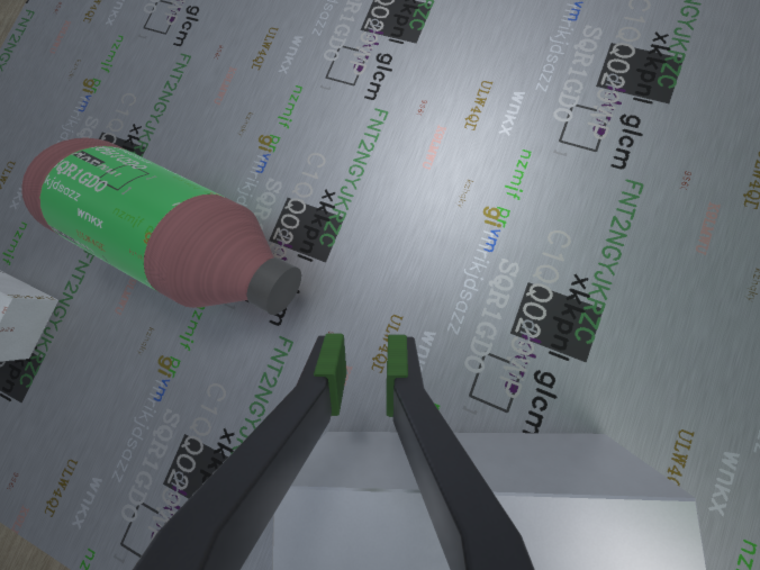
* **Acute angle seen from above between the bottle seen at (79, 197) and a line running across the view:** 27°
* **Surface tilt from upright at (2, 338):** 0°
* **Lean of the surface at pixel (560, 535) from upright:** 90°
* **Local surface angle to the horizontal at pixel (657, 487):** 90°
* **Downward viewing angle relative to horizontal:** 78°
